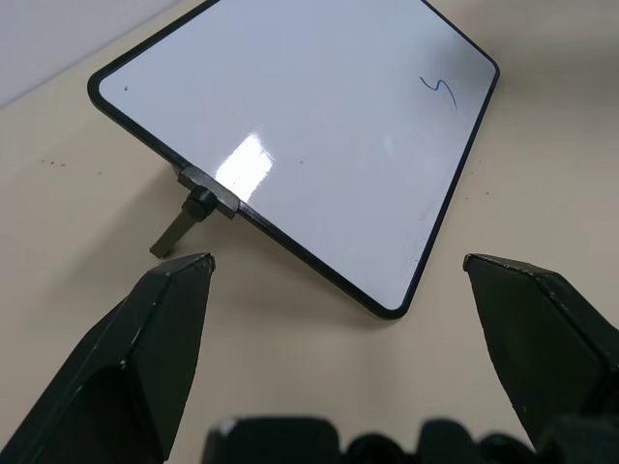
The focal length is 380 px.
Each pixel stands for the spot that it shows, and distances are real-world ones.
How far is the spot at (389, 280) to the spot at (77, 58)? 20.1 inches.
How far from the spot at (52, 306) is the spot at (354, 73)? 9.9 inches.
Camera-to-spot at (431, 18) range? 13.0 inches.
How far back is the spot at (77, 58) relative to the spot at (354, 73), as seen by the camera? 9.1 inches.
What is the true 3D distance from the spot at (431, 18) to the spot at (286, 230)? 10.3 inches.
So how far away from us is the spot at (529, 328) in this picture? 3.0 inches.
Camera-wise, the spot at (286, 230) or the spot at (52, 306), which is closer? The spot at (286, 230).
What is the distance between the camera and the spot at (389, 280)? 8.1 inches.
